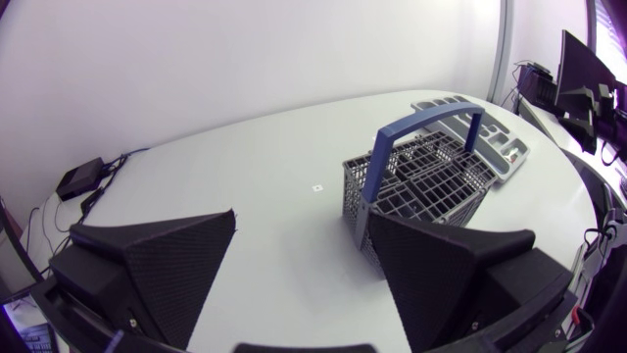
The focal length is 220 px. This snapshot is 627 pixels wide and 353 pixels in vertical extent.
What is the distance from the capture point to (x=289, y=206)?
0.41m

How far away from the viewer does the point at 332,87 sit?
753 mm

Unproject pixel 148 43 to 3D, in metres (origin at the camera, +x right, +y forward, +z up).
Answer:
(-0.449, 0.457, 0.335)

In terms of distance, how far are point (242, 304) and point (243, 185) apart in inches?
10.00

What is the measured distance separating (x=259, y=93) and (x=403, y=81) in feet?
1.94

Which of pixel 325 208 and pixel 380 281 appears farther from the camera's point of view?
pixel 325 208

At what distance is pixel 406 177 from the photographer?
275 mm

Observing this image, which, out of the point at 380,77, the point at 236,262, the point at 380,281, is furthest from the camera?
the point at 380,77

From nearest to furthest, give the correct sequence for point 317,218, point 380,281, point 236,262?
1. point 380,281
2. point 236,262
3. point 317,218

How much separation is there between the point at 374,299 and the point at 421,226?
264 mm

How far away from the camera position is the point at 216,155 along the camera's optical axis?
56.3 centimetres

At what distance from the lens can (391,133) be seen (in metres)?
0.20

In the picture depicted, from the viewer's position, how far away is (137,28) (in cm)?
41.5

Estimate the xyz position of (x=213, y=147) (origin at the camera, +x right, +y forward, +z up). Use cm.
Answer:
(-26.0, 59.6, 3.6)

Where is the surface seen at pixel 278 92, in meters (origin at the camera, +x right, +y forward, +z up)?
(-0.084, 0.701, 0.220)

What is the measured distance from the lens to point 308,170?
48.7cm

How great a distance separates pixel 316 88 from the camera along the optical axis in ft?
2.41

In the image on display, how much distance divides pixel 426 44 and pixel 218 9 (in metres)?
0.81

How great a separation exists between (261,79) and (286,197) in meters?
0.41

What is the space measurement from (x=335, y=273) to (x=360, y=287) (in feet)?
0.14

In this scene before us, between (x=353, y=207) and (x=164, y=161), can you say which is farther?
(x=164, y=161)

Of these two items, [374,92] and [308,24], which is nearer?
[308,24]

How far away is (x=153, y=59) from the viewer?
491 mm
